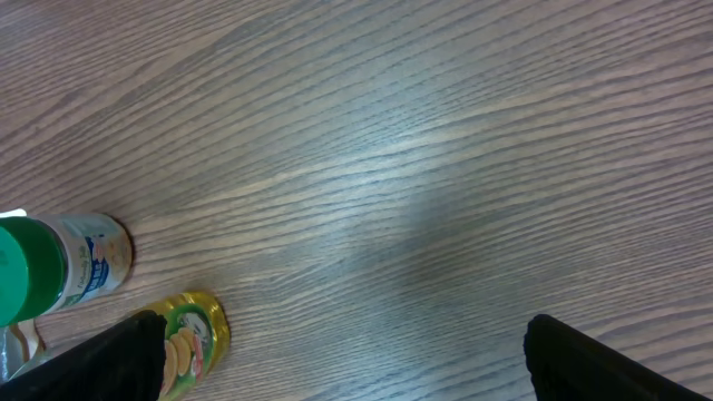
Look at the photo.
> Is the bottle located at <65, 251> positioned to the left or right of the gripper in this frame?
Left!
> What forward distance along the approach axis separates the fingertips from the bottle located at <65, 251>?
Close to 4.8 inches.
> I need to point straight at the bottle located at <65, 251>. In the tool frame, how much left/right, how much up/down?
Move the gripper 7.3 inches to the left and 2.2 inches down.
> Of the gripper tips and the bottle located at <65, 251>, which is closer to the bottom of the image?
The gripper tips are nearer the bottom of the image than the bottle located at <65, 251>.
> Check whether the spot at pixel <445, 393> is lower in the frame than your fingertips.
Yes.
